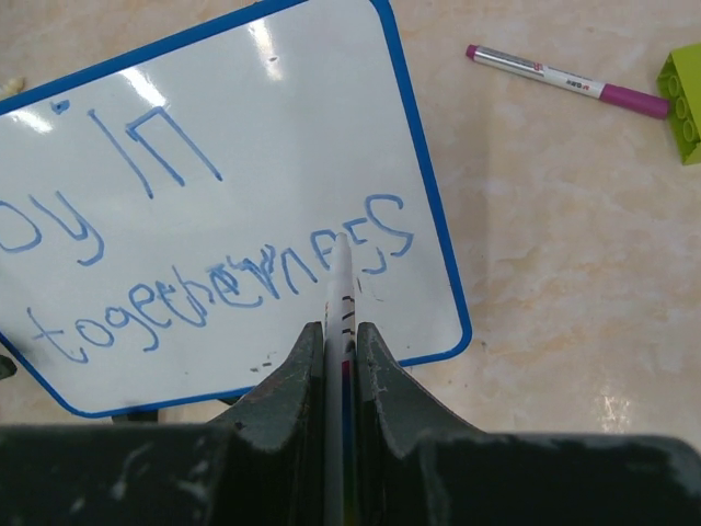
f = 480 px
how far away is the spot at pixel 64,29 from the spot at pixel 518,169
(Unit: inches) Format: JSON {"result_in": 19.6}
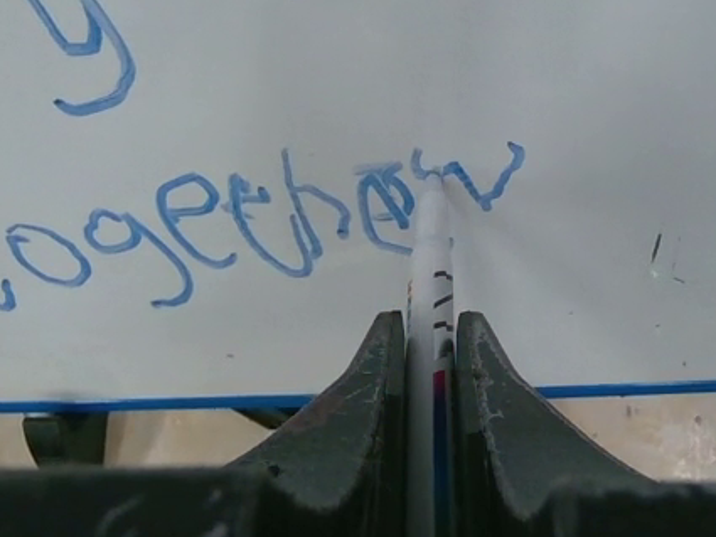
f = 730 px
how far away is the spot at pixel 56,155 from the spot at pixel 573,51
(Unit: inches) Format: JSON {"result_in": 5.4}
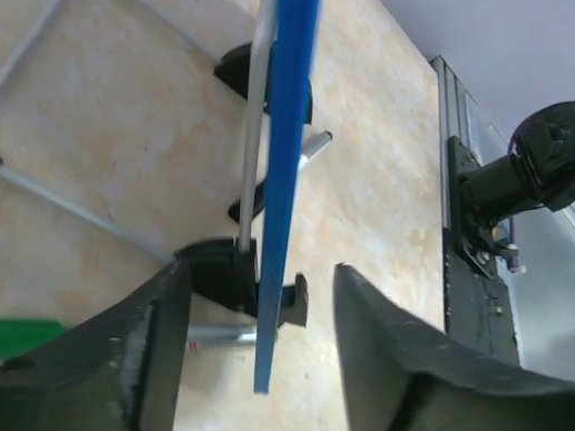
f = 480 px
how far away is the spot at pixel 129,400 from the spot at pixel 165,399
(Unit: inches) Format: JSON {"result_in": 1.0}
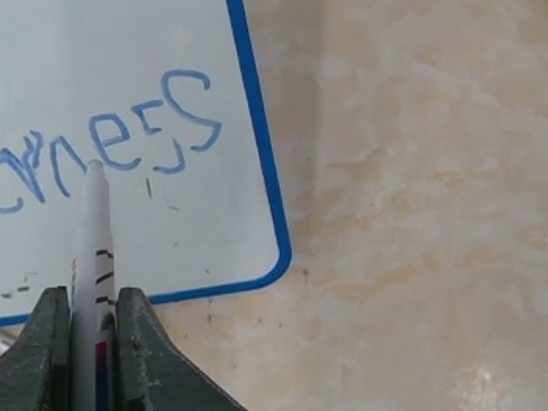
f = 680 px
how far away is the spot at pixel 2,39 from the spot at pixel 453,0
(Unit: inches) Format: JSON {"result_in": 9.2}
